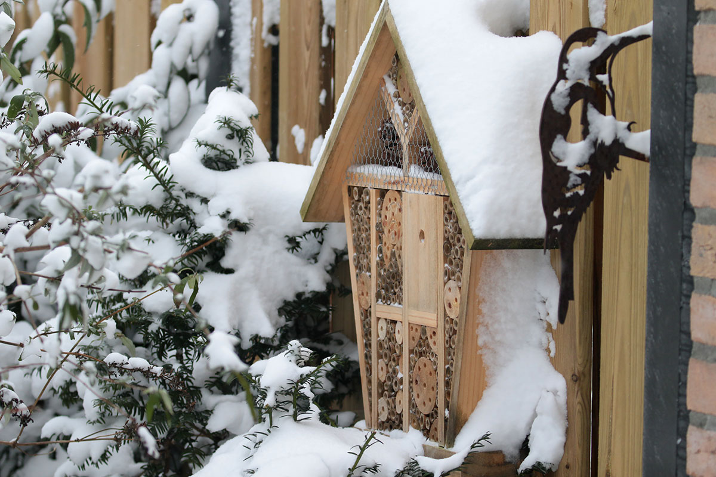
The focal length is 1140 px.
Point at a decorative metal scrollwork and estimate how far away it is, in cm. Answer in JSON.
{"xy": [595, 145], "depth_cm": 124.5}
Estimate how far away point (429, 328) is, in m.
1.51
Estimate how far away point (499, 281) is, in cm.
145.5
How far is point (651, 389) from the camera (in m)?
1.24
